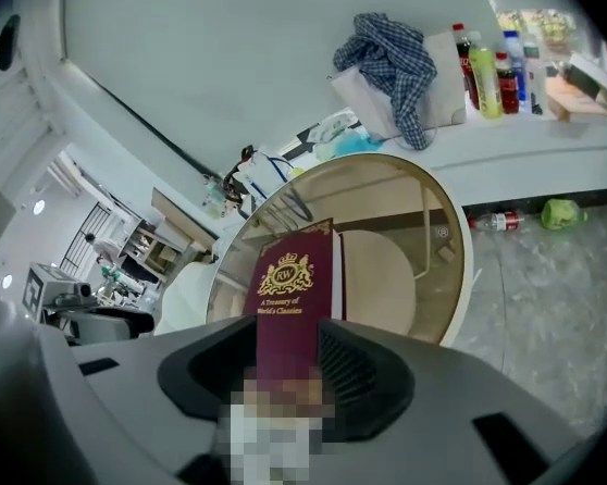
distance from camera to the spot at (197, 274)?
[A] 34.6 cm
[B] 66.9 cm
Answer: [B] 66.9 cm
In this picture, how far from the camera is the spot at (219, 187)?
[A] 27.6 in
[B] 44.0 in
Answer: [B] 44.0 in
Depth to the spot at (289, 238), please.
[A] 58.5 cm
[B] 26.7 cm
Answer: [B] 26.7 cm
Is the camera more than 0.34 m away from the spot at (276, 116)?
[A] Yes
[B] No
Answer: [A] Yes
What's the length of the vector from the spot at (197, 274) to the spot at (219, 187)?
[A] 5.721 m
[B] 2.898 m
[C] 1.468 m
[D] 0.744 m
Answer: [D] 0.744 m
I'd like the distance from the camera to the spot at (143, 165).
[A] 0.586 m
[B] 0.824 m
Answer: [B] 0.824 m
